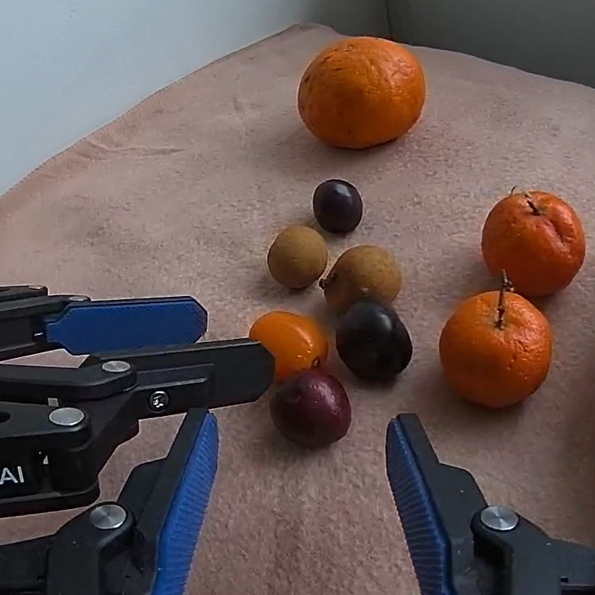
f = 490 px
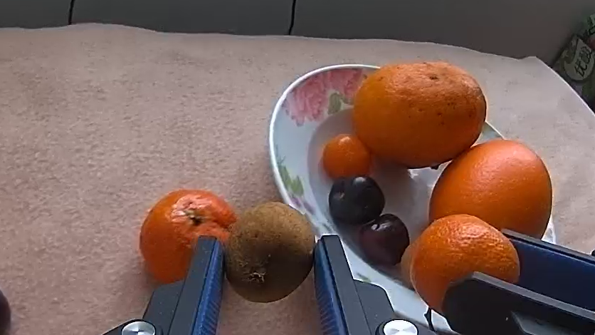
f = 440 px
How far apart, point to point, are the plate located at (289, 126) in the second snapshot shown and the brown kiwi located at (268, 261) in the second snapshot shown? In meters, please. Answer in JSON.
{"result_m": 0.112}
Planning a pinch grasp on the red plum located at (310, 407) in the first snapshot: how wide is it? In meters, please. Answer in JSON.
{"result_m": 0.024}
